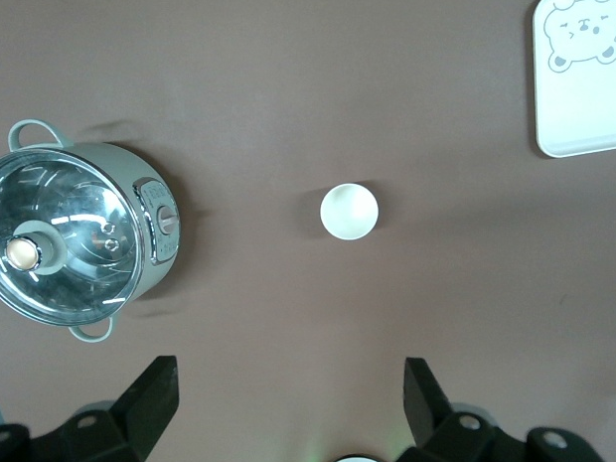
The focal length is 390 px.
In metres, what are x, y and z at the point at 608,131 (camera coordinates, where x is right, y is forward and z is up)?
(0.431, 0.540, 0.142)

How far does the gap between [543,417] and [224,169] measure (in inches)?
27.06

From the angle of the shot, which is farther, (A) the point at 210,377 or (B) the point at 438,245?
(A) the point at 210,377

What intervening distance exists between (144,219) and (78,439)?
439 mm

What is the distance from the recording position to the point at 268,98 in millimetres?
572

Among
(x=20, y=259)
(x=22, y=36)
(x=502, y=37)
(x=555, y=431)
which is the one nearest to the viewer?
(x=555, y=431)

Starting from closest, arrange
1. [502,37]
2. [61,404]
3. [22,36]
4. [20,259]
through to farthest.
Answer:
[20,259] < [502,37] < [22,36] < [61,404]

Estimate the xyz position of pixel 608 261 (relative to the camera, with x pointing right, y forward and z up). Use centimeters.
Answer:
(46.8, 58.5, -4.8)

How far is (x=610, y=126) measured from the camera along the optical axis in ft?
1.765

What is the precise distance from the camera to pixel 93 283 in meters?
0.582

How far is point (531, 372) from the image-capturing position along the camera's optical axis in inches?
25.09

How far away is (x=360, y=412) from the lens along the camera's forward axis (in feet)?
2.237

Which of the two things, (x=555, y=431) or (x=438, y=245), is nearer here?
(x=555, y=431)

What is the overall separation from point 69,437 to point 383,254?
1.786ft

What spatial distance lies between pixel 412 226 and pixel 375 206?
114 millimetres

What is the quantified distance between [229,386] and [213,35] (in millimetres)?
580

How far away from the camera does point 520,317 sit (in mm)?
617

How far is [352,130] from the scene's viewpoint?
0.573m

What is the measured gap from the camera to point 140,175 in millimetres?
539

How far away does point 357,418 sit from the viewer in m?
0.685

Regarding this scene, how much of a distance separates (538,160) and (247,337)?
21.25 inches

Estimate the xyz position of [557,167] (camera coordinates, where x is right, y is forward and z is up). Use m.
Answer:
(0.370, 0.559, 0.094)

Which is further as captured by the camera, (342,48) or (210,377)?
(210,377)
